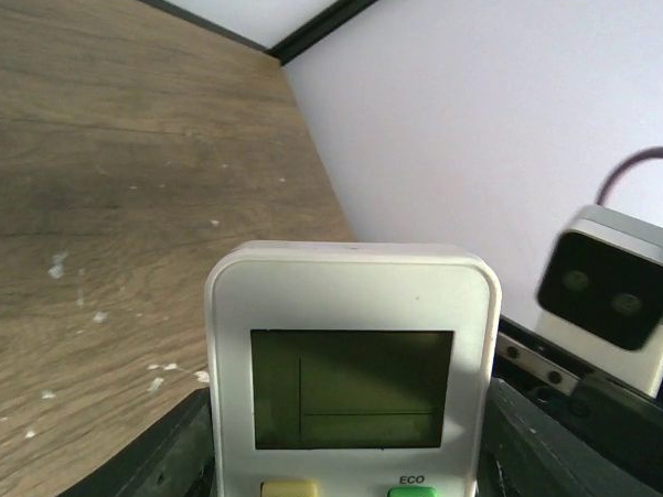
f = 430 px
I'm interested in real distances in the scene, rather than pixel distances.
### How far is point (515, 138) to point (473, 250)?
190 mm

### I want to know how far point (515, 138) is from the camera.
666 mm

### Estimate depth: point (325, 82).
785 mm

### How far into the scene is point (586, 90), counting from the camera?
616 mm

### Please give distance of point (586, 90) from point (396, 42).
307 mm

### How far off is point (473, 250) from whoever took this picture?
717 mm

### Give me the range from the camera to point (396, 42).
723 mm

